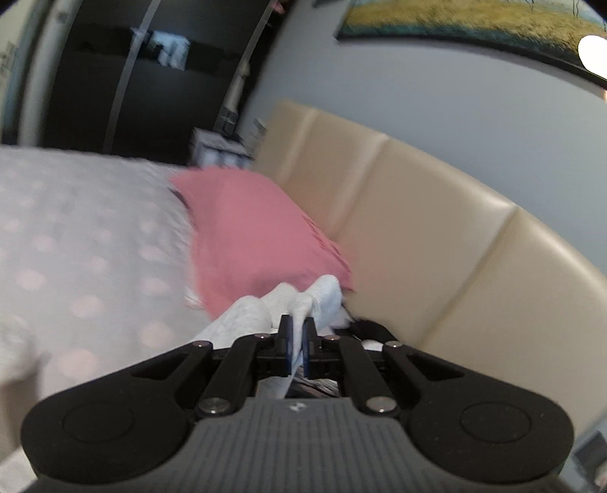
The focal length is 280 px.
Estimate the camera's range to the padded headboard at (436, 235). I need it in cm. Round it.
Maybe 65 cm.

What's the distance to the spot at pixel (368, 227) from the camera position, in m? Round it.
Estimated at 0.85 m.

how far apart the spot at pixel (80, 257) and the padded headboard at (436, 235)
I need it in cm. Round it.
Somewhere around 93 cm.

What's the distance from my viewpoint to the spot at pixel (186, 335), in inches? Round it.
The camera is 23 in from the spot at pixel (186, 335).

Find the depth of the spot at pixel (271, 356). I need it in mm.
89 mm from the camera.

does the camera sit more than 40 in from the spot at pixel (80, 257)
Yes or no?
no

